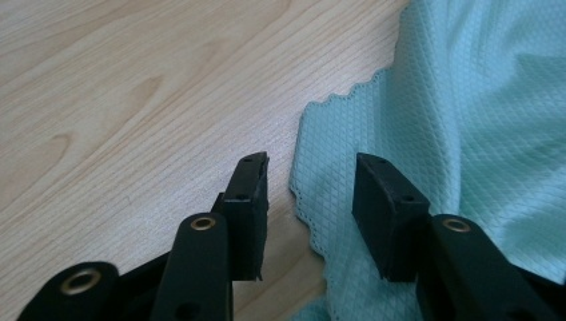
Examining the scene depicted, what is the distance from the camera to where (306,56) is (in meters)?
0.146

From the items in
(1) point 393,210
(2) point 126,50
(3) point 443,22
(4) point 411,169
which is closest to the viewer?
(1) point 393,210

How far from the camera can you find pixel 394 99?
132mm

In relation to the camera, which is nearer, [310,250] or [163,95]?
[310,250]

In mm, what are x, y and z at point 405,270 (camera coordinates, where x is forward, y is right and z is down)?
(74, 31, 28)

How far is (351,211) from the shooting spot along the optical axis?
0.321 ft

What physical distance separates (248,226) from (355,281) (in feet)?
0.128

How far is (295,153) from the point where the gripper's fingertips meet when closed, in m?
0.015

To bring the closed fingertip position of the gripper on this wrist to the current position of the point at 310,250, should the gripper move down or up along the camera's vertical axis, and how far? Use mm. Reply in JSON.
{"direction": "down", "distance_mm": 28}

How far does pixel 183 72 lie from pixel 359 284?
0.410 feet

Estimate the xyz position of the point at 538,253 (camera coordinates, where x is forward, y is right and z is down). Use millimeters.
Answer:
(91, 80, 29)

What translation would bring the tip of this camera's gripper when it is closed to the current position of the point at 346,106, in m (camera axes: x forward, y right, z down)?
(0.022, 0.020, -0.033)

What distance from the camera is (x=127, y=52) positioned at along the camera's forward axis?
0.152 m

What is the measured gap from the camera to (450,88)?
0.110 m

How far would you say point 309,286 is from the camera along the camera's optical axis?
0.109m

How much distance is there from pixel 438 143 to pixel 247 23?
115 millimetres

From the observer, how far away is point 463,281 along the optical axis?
0.170 feet

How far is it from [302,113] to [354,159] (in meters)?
0.039

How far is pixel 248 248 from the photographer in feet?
0.245

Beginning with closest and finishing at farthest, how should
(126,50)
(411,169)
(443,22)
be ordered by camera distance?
(411,169), (443,22), (126,50)

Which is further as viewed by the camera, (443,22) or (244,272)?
(443,22)

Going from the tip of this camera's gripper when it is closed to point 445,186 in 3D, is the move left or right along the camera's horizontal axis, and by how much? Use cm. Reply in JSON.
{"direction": "right", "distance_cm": 4.3}

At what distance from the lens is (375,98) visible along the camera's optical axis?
5.36 inches

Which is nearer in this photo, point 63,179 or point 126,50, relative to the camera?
point 63,179

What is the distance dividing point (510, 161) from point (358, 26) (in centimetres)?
9.5

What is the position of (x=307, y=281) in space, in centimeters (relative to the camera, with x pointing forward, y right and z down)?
(11.0, 0.9, 4.6)

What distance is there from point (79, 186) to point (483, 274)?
0.148m
